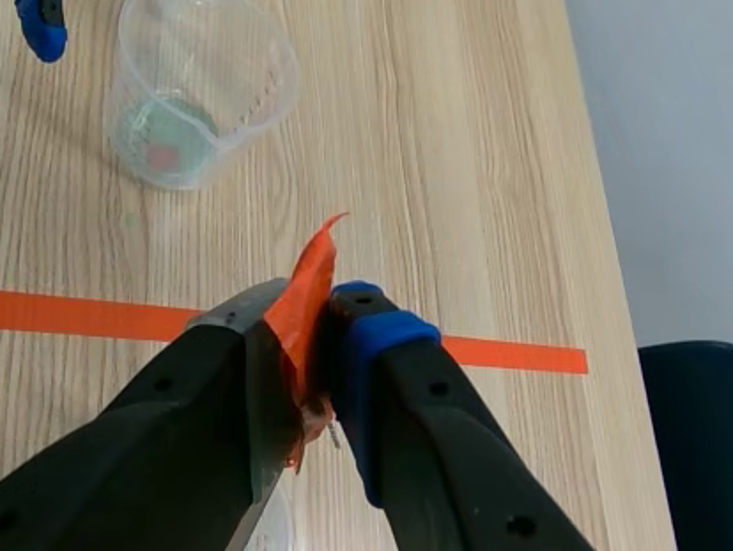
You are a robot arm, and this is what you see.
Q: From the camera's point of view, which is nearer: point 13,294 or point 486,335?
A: point 13,294
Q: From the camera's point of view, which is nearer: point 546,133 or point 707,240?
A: point 546,133
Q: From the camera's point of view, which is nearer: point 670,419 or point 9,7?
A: point 9,7
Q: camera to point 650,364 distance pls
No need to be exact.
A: 24 inches
